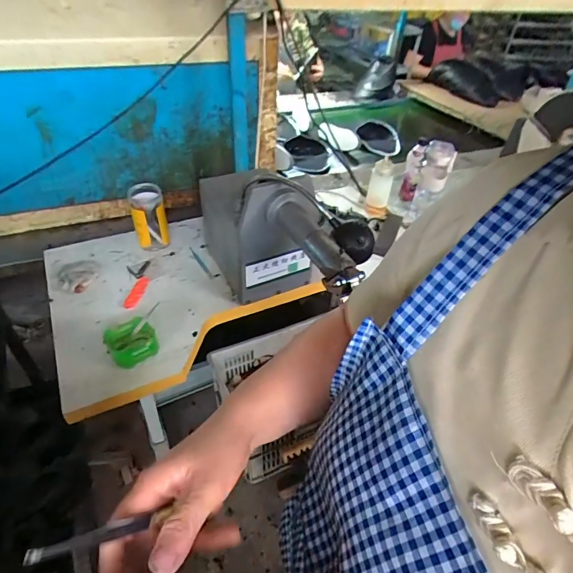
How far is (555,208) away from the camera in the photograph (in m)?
0.209

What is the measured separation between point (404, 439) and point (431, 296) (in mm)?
86

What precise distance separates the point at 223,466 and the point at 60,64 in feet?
3.871

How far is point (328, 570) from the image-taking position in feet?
0.939

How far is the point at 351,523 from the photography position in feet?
0.819

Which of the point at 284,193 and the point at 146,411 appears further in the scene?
the point at 146,411

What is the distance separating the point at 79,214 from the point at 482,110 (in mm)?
2280

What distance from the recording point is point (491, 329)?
21.4cm

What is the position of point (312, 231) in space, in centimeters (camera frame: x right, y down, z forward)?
(4.8, -9.9, 72.5)

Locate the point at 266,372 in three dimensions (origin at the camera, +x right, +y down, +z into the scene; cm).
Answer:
(-1.9, 8.3, 38.8)

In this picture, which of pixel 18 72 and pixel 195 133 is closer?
pixel 18 72

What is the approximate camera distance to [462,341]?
0.227 m

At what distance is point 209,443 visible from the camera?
30.9 centimetres

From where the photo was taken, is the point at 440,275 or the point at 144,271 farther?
the point at 144,271

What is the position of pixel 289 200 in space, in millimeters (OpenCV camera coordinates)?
(7, -173, 804)

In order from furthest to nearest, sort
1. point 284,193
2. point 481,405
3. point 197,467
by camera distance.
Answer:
point 284,193, point 197,467, point 481,405

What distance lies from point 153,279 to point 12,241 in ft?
1.922

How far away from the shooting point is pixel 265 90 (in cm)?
120.8

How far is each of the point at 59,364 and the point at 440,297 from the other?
2.693 ft

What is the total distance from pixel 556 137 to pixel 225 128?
118.8cm

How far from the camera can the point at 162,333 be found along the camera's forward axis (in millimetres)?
883

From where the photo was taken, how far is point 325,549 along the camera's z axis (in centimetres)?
29.6

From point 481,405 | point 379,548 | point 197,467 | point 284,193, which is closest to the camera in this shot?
point 481,405
